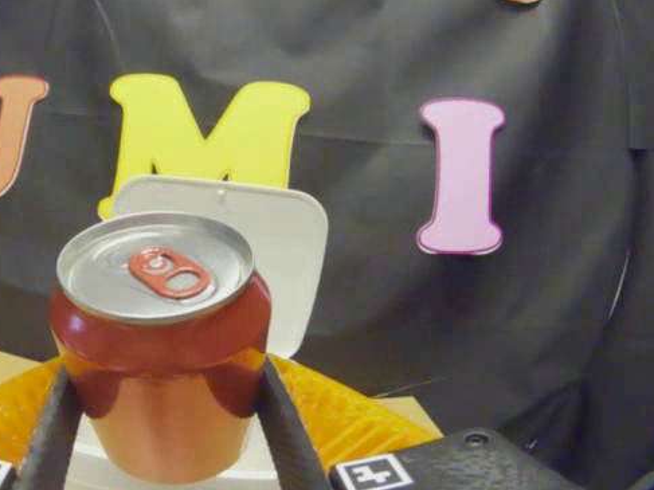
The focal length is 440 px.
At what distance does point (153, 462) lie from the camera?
0.117 metres

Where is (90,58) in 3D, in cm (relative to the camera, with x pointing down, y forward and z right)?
(-38.8, 62.5, -41.8)

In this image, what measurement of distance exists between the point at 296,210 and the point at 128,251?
0.270 m

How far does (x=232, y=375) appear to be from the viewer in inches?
4.16

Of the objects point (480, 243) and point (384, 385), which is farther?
point (384, 385)

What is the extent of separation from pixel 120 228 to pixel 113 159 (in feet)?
2.144

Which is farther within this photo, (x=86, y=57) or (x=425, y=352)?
(x=425, y=352)

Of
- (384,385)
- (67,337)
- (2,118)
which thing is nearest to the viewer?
(67,337)

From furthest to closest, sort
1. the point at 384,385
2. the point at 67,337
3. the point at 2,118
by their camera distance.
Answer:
the point at 384,385 → the point at 2,118 → the point at 67,337

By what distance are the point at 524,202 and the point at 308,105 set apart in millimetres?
462

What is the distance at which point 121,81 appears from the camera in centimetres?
63.7

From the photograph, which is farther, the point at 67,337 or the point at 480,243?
the point at 480,243

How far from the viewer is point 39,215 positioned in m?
0.645

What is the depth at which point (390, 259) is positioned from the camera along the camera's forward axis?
29.47 inches

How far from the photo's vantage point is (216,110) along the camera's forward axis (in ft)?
2.212

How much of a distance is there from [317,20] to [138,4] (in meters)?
0.343

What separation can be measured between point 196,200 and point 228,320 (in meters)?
0.279

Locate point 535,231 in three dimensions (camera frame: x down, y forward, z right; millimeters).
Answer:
(-8, 782, 424)

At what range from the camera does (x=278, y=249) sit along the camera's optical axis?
37.8 cm

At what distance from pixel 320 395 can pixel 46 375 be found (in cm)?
8.5

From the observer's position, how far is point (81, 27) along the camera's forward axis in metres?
0.611

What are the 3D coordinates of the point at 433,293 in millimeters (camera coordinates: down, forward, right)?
(104, 773, 200)

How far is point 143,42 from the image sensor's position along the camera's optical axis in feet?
2.079
